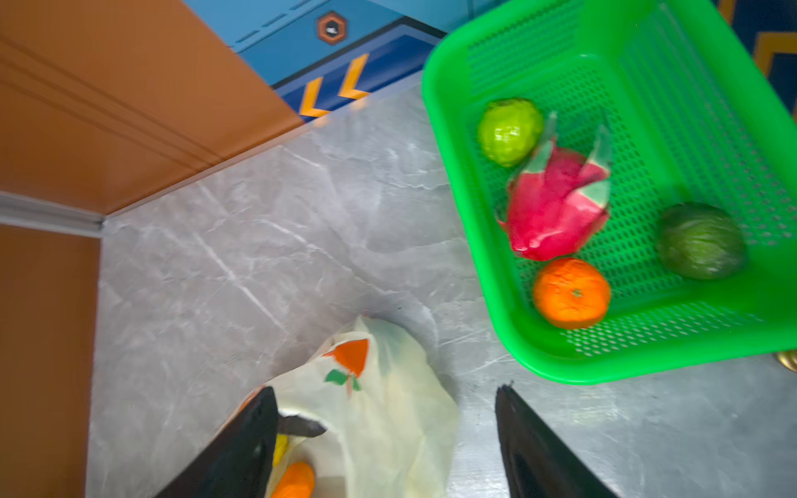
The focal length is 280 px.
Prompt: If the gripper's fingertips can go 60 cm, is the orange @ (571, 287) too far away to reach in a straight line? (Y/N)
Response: N

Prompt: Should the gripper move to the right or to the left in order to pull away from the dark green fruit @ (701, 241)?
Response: left

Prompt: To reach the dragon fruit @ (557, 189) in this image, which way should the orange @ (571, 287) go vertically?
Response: up

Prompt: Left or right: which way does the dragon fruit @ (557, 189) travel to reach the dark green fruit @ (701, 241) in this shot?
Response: right

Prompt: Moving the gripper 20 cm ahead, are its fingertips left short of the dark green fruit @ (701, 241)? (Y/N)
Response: N

